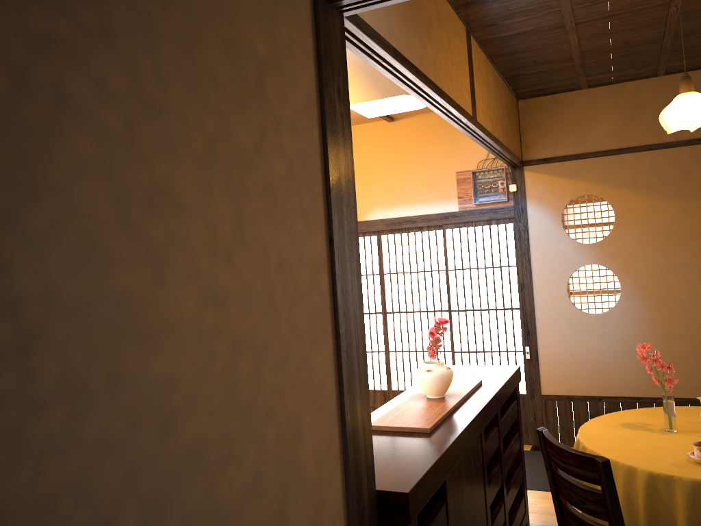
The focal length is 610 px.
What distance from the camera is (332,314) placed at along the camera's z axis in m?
1.70

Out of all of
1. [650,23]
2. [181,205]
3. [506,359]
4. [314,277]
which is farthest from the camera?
[506,359]

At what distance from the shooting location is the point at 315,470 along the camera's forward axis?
155 cm

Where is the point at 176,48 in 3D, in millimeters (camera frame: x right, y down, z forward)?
(-337, -381, 1173)

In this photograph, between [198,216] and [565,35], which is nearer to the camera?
[198,216]

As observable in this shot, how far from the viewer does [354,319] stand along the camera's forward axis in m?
1.80

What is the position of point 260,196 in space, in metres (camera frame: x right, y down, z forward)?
(-0.21, -0.11, 1.41)

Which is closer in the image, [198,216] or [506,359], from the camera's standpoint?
[198,216]

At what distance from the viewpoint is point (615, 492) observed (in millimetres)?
2025

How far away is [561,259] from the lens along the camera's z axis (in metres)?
5.23

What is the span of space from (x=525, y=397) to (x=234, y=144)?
15.4 ft

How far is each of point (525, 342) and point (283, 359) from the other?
4285 millimetres

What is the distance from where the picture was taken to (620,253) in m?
5.04

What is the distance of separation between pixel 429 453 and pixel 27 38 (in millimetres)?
1824

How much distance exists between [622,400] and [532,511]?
5.23 ft

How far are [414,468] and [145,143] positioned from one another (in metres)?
1.44

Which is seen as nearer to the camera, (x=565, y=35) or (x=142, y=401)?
(x=142, y=401)

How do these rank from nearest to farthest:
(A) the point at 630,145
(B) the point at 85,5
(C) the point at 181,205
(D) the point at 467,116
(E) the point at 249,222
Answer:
(B) the point at 85,5 → (C) the point at 181,205 → (E) the point at 249,222 → (D) the point at 467,116 → (A) the point at 630,145

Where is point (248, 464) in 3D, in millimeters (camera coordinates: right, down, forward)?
(-215, 463, 1286)

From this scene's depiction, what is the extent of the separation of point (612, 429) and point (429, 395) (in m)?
1.09

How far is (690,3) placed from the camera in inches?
138

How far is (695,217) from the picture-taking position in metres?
4.82

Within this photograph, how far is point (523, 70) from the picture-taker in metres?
4.56
